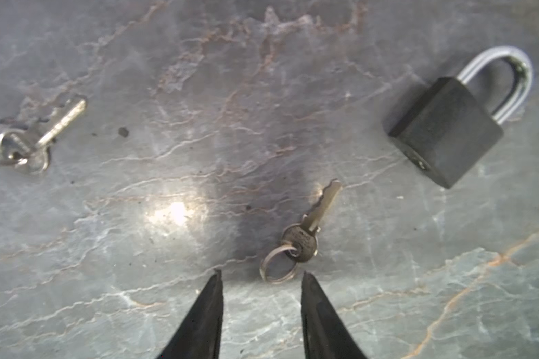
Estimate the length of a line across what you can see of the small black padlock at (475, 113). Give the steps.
Real span ≈ 3.2 cm
Endpoints: (439, 78), (500, 138)
Apparent span = √((500 − 439)² + (138 − 78)²) = 86 px
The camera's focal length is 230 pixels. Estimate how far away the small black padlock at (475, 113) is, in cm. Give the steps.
Depth = focal length × real span / apparent span = 230 × 3.2 / 86 = 8.6 cm
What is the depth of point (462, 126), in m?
0.086
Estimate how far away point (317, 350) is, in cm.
5.8
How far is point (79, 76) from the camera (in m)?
0.091
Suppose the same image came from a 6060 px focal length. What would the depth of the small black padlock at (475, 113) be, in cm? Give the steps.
Depth = focal length × real span / apparent span = 6060 × 3.2 / 86 = 225.5 cm
